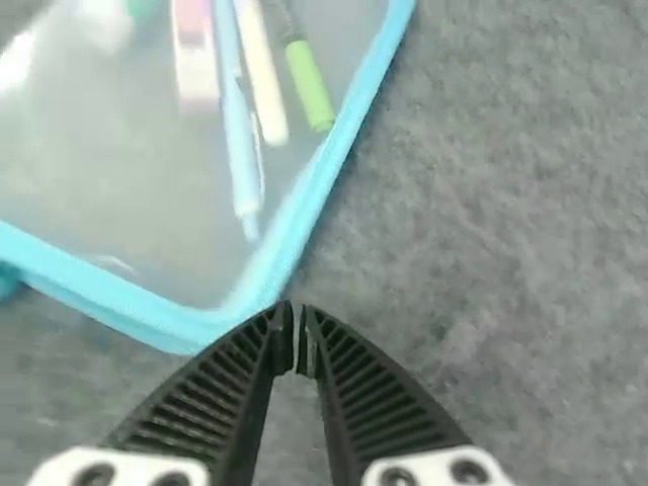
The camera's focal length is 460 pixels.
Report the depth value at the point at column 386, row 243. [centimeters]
About 20cm

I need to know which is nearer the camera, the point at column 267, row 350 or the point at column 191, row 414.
The point at column 191, row 414

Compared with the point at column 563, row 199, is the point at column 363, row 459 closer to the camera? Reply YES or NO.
YES

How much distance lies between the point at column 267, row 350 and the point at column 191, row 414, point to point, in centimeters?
About 3cm

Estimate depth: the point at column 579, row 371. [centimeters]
About 21cm

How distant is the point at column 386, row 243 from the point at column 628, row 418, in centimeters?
About 13cm

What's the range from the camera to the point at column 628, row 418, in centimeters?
About 20cm

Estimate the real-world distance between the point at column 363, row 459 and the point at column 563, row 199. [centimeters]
About 20cm

